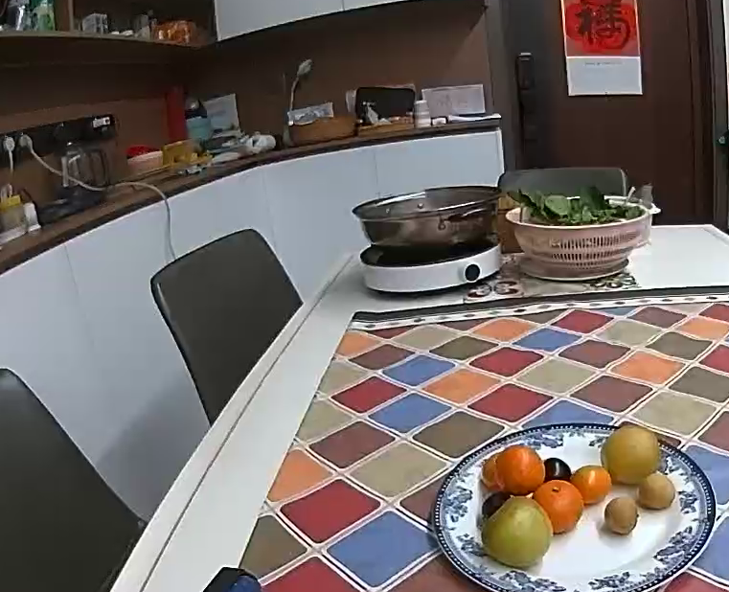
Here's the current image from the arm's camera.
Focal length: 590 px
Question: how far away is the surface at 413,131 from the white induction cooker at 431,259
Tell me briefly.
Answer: approx 123.8 cm

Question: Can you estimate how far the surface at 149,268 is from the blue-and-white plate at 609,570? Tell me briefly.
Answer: 130.2 cm

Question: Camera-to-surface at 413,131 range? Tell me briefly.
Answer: Roughly 207.6 cm from the viewpoint.

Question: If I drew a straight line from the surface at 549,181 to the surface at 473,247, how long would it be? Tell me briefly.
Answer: Best guess: 65.6 cm.

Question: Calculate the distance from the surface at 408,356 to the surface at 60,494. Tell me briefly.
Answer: My estimate is 56.2 cm.

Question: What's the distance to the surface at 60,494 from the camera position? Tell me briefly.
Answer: Maybe 77.0 cm.

